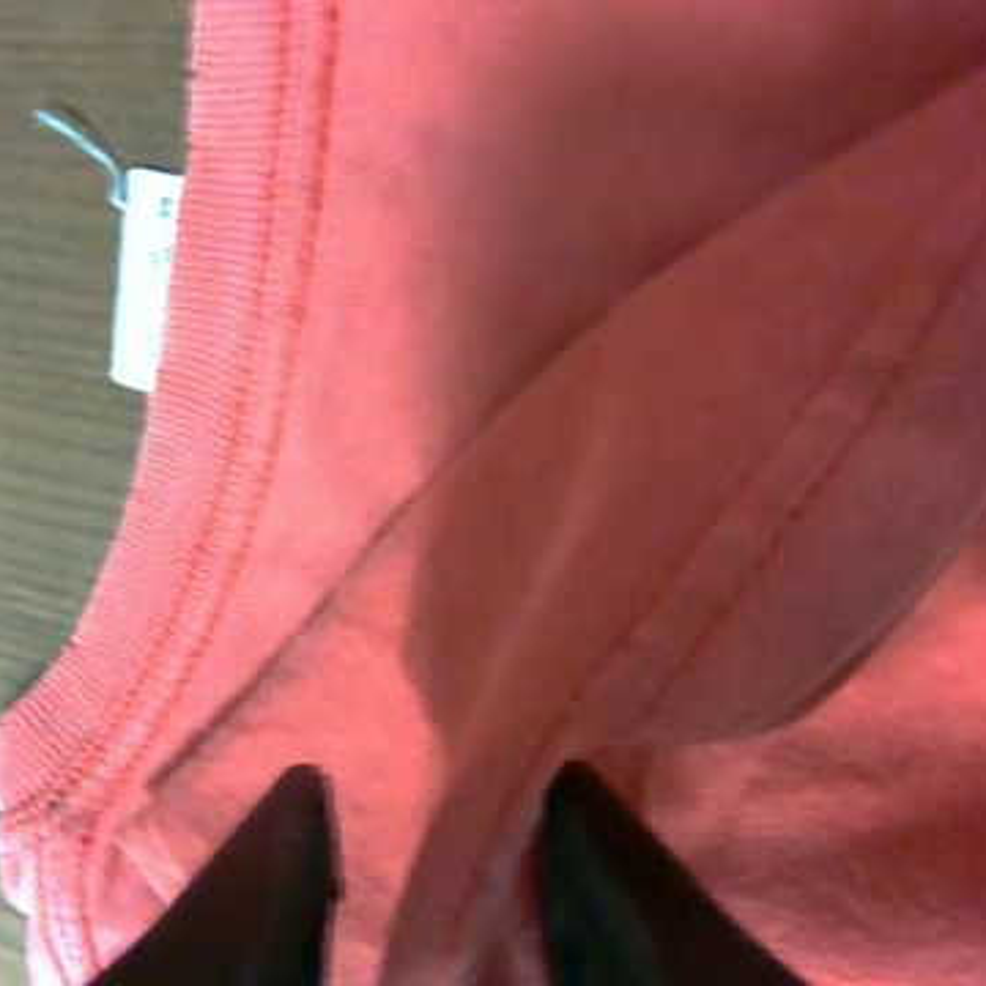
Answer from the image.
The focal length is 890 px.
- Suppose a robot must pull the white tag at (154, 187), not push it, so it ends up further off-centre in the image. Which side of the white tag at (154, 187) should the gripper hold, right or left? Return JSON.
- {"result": "left"}
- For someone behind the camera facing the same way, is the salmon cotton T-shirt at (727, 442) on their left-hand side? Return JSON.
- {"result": "no"}
